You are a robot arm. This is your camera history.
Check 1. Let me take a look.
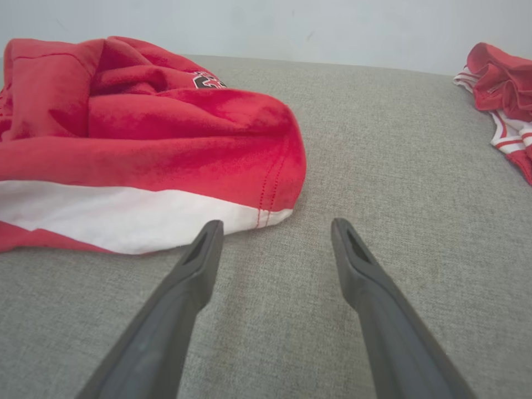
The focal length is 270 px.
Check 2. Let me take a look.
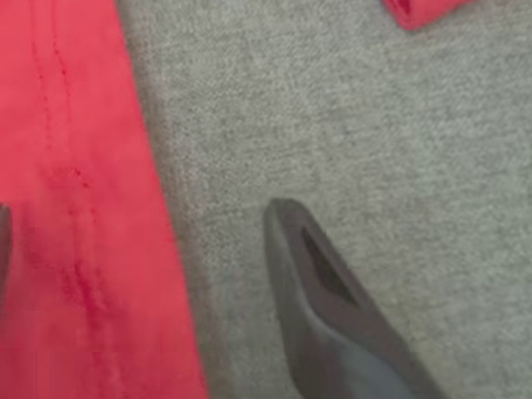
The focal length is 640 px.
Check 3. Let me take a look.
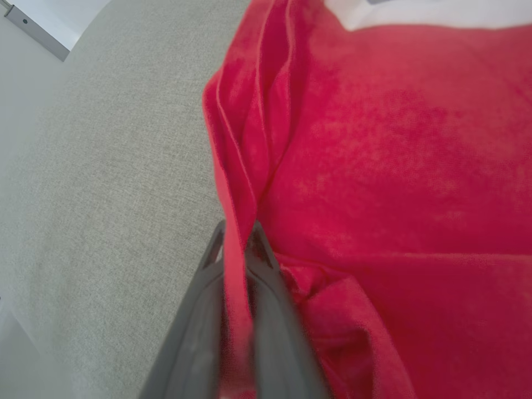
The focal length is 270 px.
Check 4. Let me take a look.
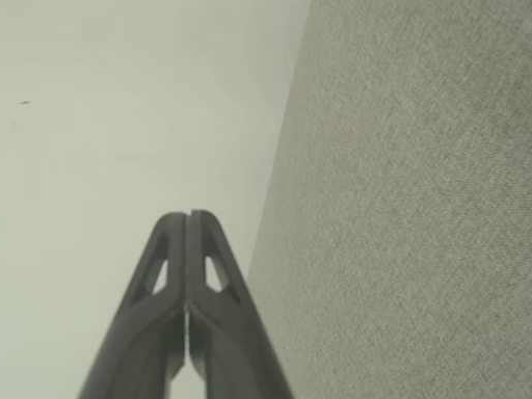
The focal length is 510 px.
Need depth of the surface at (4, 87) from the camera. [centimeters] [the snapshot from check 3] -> 75.7 centimetres
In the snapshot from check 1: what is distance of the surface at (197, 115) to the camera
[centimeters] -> 15.3 centimetres
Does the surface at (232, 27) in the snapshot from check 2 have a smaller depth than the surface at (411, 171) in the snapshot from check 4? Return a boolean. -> True
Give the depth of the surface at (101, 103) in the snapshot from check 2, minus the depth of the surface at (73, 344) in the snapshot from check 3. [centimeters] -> -7.0 centimetres
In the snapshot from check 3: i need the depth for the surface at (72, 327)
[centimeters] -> 20.1 centimetres
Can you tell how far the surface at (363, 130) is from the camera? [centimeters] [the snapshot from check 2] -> 12.1 centimetres
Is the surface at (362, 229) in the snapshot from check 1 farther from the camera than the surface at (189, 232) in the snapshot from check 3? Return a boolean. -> False
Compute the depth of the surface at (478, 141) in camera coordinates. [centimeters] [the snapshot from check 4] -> 19.1 centimetres
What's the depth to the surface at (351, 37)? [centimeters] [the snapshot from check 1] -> 49.7 centimetres
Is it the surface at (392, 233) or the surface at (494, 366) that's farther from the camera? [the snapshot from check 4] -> The surface at (392, 233)
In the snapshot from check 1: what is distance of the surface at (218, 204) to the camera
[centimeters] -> 15.1 centimetres
